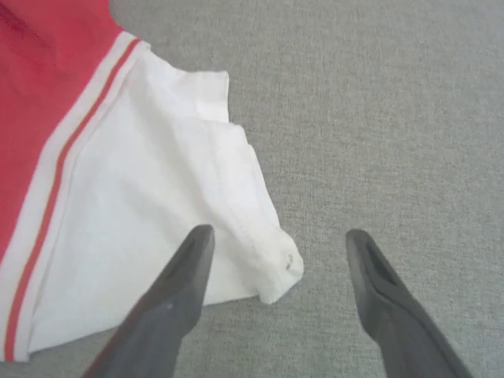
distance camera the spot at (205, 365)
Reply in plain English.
The spot at (205, 365) lies at roughly 13.1 centimetres from the camera.

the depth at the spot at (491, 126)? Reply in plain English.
The spot at (491, 126) has a depth from the camera of 19.1 centimetres.

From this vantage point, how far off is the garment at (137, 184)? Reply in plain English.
The garment at (137, 184) is at a depth of 14.9 centimetres.

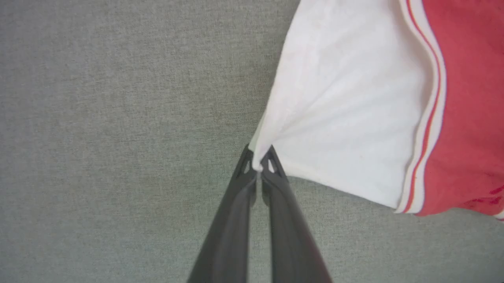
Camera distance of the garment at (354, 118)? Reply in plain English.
The image puts the garment at (354, 118) at a depth of 13.6 centimetres.

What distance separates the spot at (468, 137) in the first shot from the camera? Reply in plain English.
The estimated depth of the spot at (468, 137) in the first shot from the camera is 18.6 centimetres.

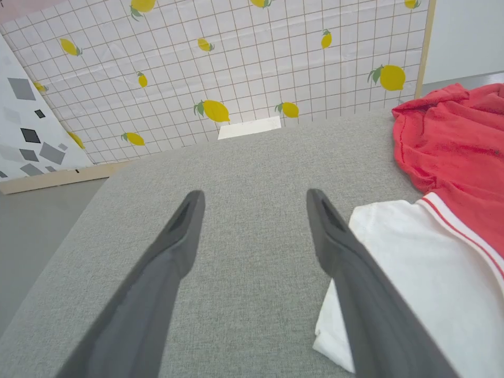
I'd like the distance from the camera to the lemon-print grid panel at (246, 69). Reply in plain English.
The depth at the lemon-print grid panel at (246, 69) is 79.3 centimetres.

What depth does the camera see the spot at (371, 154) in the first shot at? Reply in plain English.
The z-distance from the camera to the spot at (371, 154) in the first shot is 17.3 centimetres.

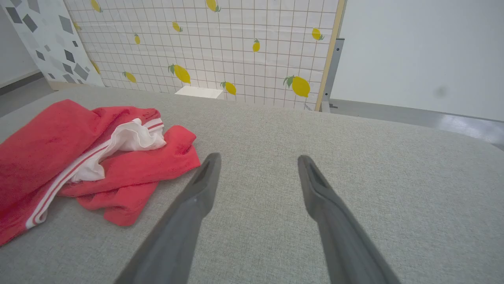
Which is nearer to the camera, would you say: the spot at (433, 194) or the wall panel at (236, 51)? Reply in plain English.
Of the spot at (433, 194) and the wall panel at (236, 51), the shallower in depth is the spot at (433, 194).

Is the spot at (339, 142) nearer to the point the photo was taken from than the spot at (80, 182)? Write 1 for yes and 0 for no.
0

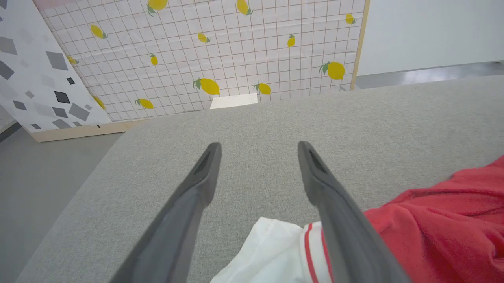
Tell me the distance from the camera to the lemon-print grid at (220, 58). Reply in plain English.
The lemon-print grid at (220, 58) lies at roughly 83.0 centimetres from the camera.

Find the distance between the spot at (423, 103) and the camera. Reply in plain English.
Seen from the camera, the spot at (423, 103) lies at a depth of 33.9 centimetres.

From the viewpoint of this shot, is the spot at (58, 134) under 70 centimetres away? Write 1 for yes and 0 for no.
0

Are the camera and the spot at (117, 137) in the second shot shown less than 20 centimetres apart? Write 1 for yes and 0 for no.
1

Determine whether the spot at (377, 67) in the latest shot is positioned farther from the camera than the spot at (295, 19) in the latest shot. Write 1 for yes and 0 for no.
1

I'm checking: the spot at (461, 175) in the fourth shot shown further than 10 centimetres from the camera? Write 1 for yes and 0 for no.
1

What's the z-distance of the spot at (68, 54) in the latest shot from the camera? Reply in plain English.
Along the camera's viewing axis, the spot at (68, 54) in the latest shot is 78.8 centimetres out.

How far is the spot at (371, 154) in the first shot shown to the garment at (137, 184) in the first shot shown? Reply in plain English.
The Euclidean distance from the spot at (371, 154) in the first shot shown to the garment at (137, 184) in the first shot shown measures 11.7 centimetres.

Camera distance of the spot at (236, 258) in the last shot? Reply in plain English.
The camera is separated from the spot at (236, 258) in the last shot by 17.4 centimetres.

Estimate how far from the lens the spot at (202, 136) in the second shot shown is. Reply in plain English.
The depth of the spot at (202, 136) in the second shot shown is 13.4 centimetres.

